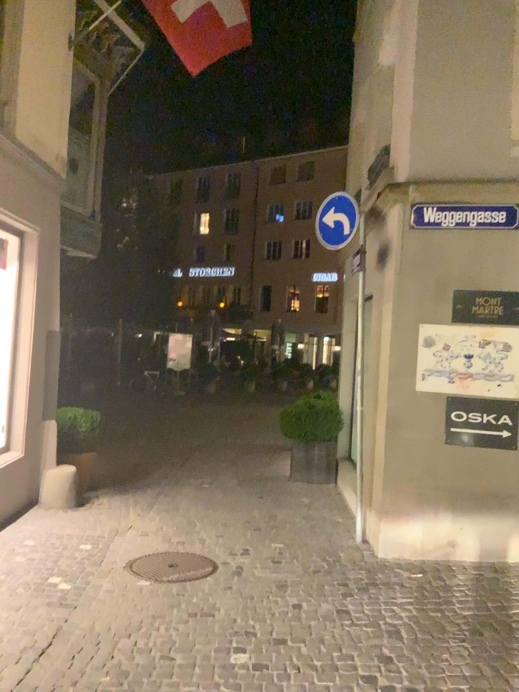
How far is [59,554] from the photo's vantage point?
15.2 ft

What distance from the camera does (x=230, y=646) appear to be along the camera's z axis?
3250 millimetres

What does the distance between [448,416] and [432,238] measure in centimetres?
150

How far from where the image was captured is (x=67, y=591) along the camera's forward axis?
3.91 m

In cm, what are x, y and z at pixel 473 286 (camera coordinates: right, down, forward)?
(176, -42, 476)

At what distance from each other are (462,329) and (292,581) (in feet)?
7.85

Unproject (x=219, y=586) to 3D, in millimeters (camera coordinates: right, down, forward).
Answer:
(-277, 1739, 4074)

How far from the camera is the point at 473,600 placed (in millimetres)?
3932

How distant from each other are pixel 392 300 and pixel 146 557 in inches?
115

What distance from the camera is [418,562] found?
464cm

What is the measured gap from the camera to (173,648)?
3209 millimetres

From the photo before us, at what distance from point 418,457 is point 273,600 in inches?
70.4

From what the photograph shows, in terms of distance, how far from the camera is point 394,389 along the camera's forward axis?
4.92m

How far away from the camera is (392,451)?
4.93 m

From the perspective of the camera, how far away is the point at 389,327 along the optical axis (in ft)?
16.2

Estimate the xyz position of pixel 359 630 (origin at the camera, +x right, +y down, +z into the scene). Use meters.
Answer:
(0.60, 1.74, 3.46)
